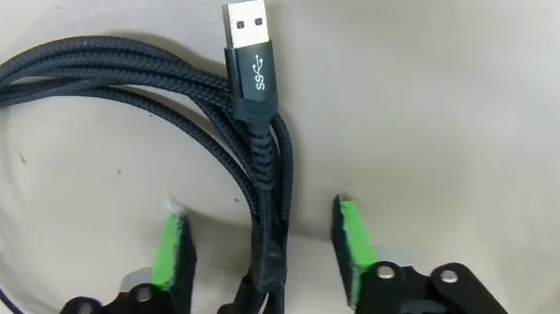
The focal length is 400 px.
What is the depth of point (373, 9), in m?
0.122
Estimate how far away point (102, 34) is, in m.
0.123
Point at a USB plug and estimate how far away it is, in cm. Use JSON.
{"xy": [249, 43], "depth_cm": 10.6}
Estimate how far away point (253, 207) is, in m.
0.138
